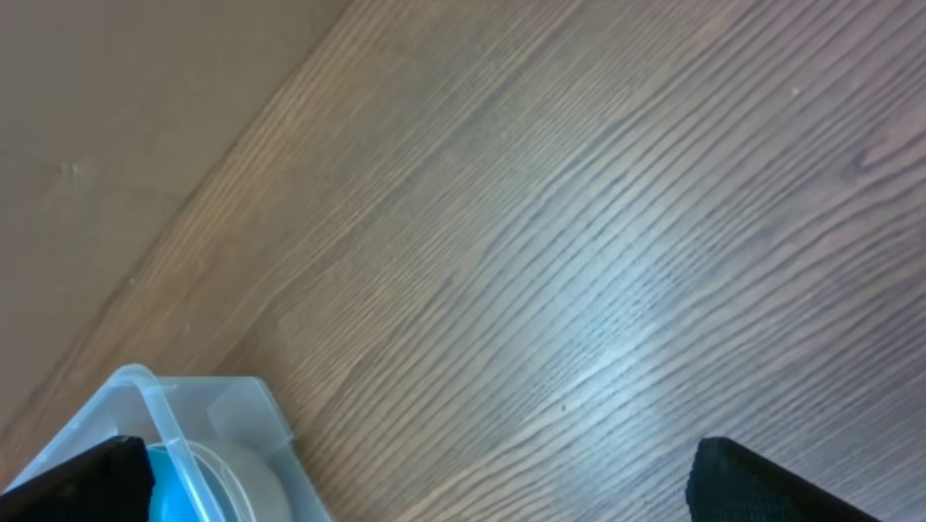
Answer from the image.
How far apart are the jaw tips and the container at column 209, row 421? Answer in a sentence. The gap is 42.9 centimeters.
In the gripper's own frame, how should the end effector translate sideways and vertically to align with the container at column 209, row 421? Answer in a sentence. It's 17.2 centimeters to the left and 24.8 centimeters down in the gripper's frame.
